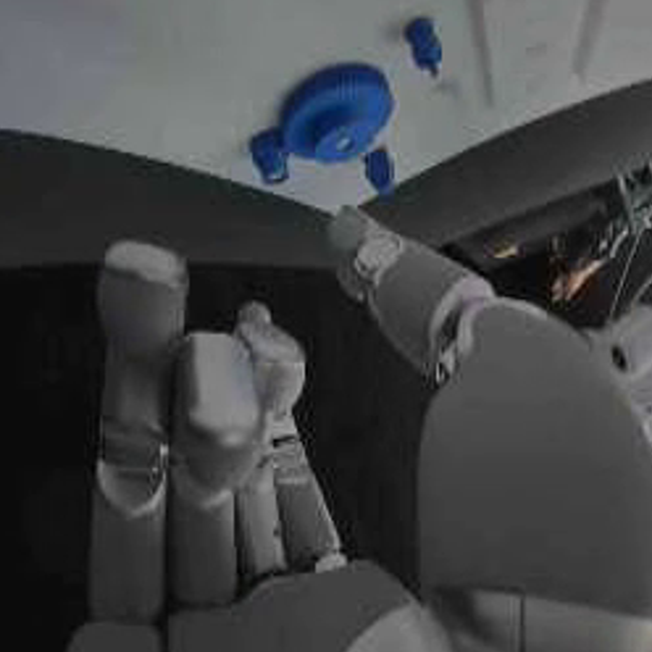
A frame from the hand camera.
| the gear at (x=337, y=114) to the surface at (x=308, y=185) dist | 4 inches |
| which farther the surface at (x=584, y=61) vs the surface at (x=532, y=193) | The surface at (x=532, y=193) |
| Euclidean distance the surface at (x=532, y=193) to the surface at (x=182, y=90) | 21 inches |
| depth at the gear at (x=337, y=114) | 6 inches |
| the surface at (x=532, y=143)-the surface at (x=182, y=90) closer to camera | The surface at (x=182, y=90) |
| camera proximity the surface at (x=377, y=387) vs the surface at (x=140, y=177) | The surface at (x=140, y=177) |
